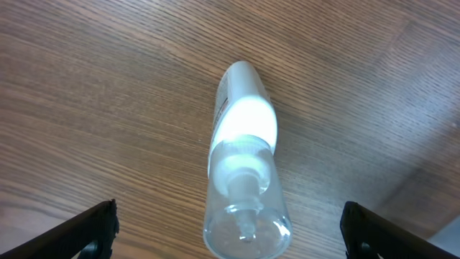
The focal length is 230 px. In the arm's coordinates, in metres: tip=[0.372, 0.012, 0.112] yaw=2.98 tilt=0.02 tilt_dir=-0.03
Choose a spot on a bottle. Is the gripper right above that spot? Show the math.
Bottle: at (248, 227)
Going straight down, the gripper lands at: (228, 212)
Offset right in the picture ≈ 0.007 m
Offset up in the picture ≈ 0.009 m (as if seen from straight overhead; perspective puts the point's pixel below the landing spot)
Picture right, in the arm's axes = (cos(yaw), sin(yaw)) = (cos(2.98), sin(2.98)) = (-0.987, 0.161)
Picture up, in the arm's axes = (-sin(yaw), cos(yaw)) = (-0.161, -0.987)
Move = offset right × picture right + offset up × picture up = 0.007 × (-0.987, 0.161) + 0.009 × (-0.161, -0.987) = (-0.008, -0.008) m
New position = tip + move = (0.372, 0.012) + (-0.008, -0.008) = (0.364, 0.004) m
Distance to move = √((-0.008)² + (-0.008)²) = 0.011 m
Lined up (within 0.02 m)? 0.011 < 0.02, so yes
